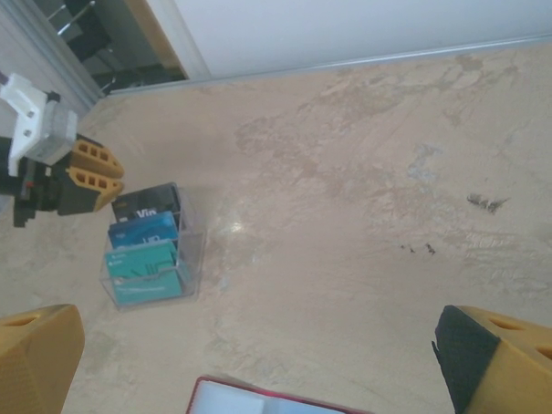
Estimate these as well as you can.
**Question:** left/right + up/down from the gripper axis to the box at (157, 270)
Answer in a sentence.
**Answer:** In the end effector's frame, pointing the fingers straight at the box at (157, 270) calls for a shift of 11.6 cm left and 18.5 cm down.

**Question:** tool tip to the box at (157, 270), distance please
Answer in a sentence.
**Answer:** Distance from the claw tips to the box at (157, 270) is estimated at 33.1 cm.

